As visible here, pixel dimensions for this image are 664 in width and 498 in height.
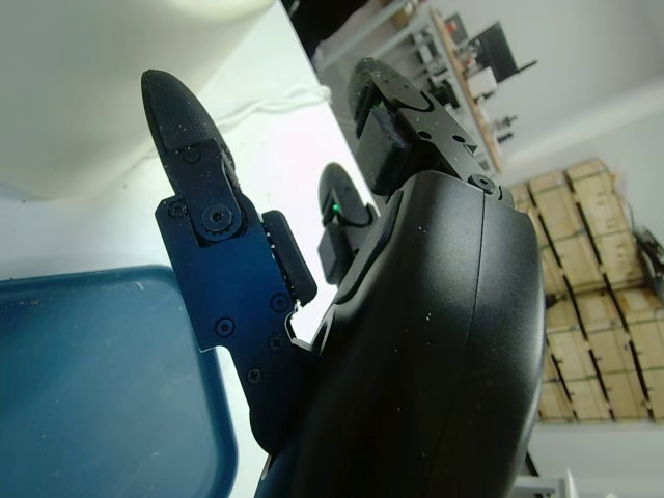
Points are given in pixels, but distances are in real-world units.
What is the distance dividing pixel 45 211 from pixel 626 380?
307.4 centimetres

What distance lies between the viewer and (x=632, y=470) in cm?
214.7

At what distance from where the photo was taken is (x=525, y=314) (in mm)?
62

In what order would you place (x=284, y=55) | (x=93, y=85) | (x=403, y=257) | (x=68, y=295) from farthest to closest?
1. (x=284, y=55)
2. (x=68, y=295)
3. (x=93, y=85)
4. (x=403, y=257)

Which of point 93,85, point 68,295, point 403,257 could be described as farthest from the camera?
point 68,295

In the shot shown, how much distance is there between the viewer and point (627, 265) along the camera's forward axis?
1.97 m

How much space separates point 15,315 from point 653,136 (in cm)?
312.1

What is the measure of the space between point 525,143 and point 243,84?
272.5 cm

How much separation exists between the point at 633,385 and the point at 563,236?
1.11 m

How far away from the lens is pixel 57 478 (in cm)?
14.4

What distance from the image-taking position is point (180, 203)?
0.247ft

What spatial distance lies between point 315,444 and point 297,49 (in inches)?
21.11

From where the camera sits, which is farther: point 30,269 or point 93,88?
point 30,269

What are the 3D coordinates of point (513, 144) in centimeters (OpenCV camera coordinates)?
(152.1, -78.1, 245.7)

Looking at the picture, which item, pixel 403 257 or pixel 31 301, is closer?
pixel 403 257

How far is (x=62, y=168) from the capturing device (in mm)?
159

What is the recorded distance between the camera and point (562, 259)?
2152mm

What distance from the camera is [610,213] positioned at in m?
1.98

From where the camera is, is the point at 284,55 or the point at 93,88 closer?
the point at 93,88

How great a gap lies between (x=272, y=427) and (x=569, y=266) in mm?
2702

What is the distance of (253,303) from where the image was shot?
0.236ft

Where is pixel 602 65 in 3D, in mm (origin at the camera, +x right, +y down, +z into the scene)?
(1955, -1233, 2097)

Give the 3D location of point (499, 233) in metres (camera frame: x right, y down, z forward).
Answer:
(0.040, -0.002, 0.070)
